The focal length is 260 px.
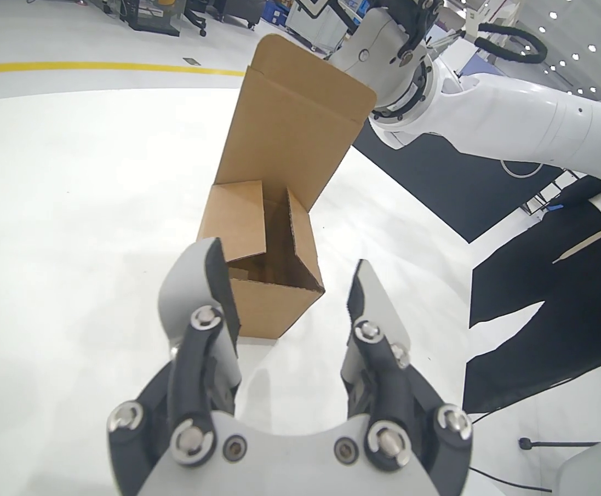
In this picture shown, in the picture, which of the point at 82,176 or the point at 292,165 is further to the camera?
the point at 82,176

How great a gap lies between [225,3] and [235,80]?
6.611ft

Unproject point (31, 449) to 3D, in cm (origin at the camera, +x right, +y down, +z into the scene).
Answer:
(-14.0, 10.3, 11.0)

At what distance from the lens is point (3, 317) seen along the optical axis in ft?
0.464

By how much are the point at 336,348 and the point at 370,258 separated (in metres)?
0.165

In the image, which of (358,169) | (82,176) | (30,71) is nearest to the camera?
(82,176)

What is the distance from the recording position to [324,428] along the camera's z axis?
7.50 inches

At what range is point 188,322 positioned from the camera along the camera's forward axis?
8.6 centimetres

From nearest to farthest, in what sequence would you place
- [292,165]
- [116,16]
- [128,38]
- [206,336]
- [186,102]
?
[206,336], [292,165], [186,102], [128,38], [116,16]

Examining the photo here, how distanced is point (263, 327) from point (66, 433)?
13.4 cm

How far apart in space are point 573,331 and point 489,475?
92.7 centimetres

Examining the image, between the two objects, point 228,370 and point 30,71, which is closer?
point 228,370

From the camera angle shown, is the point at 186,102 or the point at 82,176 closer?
the point at 82,176

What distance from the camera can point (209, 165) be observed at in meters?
0.340

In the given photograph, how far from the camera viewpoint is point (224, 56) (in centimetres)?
280.0

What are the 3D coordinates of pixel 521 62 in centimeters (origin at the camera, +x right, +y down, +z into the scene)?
(17.6, -14.9, 20.7)

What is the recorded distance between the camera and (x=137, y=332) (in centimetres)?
17.3

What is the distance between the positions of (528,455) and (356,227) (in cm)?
172.5

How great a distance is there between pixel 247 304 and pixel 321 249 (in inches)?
7.00

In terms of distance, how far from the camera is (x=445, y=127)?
0.305 m

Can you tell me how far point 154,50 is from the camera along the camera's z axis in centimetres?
211.5

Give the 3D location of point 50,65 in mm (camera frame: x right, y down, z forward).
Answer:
(-1425, -1050, 1371)

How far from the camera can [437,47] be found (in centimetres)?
24.3
